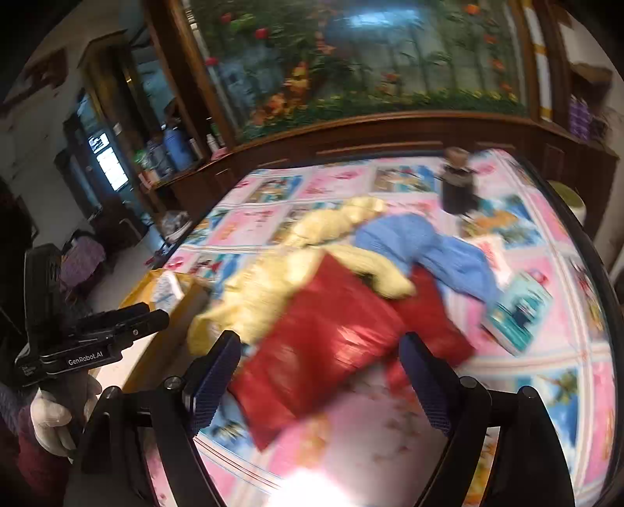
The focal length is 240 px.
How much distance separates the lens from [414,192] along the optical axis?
37.6 centimetres

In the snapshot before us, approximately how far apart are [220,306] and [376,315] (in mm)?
159

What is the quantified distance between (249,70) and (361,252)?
4.551 feet

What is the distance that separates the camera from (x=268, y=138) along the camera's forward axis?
1.192 m

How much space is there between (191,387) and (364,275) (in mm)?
161

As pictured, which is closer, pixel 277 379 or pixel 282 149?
pixel 277 379

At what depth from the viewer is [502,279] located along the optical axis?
0.663 feet

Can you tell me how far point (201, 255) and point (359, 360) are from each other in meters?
0.383

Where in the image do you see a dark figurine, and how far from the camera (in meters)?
(458,187), 0.273 meters

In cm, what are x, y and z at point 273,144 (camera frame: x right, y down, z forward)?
(-25.0, -69.6, 120.7)

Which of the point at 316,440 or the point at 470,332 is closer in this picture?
the point at 316,440

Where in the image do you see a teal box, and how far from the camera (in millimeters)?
[518, 311], 156 millimeters

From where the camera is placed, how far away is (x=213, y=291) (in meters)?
0.337

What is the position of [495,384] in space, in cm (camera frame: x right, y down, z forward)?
(15.0, 9.8, 14.4)

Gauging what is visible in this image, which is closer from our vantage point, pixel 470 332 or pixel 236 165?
pixel 470 332

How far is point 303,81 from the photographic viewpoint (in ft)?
3.054

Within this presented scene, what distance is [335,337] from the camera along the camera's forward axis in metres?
0.152

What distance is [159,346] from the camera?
246 mm

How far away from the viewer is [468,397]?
0.061 metres

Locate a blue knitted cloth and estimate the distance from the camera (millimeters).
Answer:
[424,250], 219 millimeters
